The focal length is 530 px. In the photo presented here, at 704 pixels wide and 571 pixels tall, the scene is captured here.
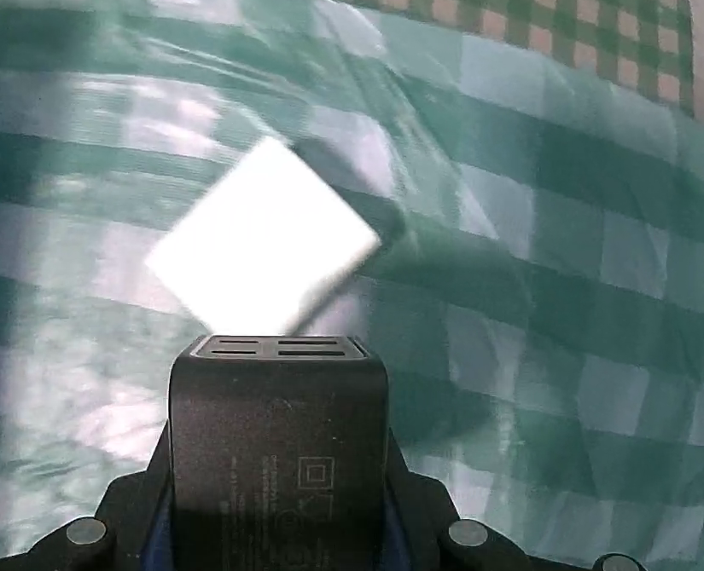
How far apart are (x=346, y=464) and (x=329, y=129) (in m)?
0.133

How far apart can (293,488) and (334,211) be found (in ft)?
0.307

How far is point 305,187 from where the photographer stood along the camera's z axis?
0.161m

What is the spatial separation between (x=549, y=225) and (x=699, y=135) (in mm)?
98

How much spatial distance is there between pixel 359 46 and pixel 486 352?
126mm

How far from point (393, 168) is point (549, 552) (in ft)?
0.565

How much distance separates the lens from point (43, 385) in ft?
0.593

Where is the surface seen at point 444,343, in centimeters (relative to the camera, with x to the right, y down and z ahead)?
(3.4, 2.1, 19.2)

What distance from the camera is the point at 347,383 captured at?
0.093 m

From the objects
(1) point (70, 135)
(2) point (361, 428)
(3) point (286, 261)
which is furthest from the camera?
(1) point (70, 135)

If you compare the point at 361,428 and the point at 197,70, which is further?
the point at 197,70

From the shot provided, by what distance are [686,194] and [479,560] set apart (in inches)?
7.93

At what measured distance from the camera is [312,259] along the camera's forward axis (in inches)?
6.36

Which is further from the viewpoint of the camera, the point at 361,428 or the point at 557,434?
the point at 557,434

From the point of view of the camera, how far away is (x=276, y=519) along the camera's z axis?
8.8cm

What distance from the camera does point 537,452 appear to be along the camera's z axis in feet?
0.640

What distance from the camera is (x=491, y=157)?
0.194 metres

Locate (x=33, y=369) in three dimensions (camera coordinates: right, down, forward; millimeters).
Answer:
(-126, 33, 180)

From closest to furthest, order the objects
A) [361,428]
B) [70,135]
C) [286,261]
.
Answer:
[361,428] → [286,261] → [70,135]

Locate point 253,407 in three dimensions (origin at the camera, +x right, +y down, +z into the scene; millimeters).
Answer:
(-17, 22, 90)

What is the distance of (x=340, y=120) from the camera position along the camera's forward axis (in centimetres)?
19.0

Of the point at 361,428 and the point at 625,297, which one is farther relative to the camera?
the point at 625,297

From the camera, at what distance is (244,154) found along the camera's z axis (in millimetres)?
188
